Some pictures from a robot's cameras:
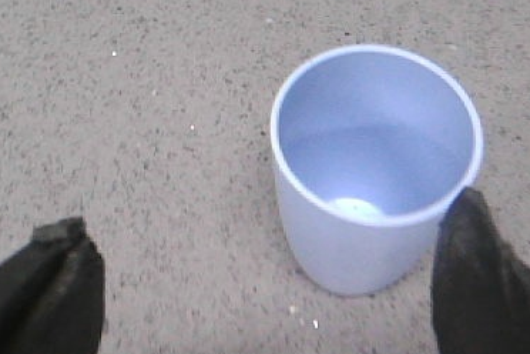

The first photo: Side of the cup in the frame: right.
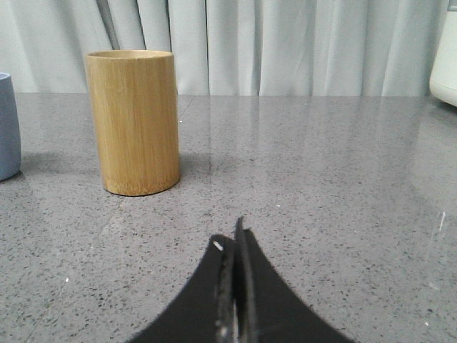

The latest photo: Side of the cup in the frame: left.
